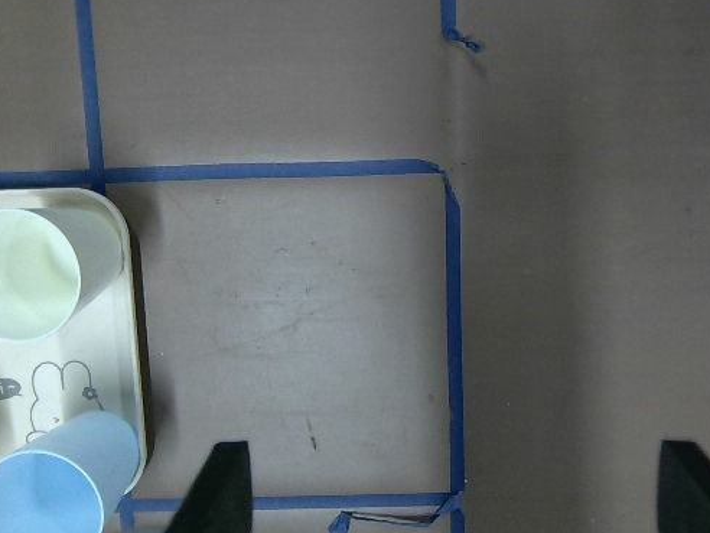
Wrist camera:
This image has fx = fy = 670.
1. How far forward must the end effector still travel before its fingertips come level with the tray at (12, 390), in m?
~0.304 m
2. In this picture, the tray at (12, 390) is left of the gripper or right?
Left
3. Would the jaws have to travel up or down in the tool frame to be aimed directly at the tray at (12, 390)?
Down
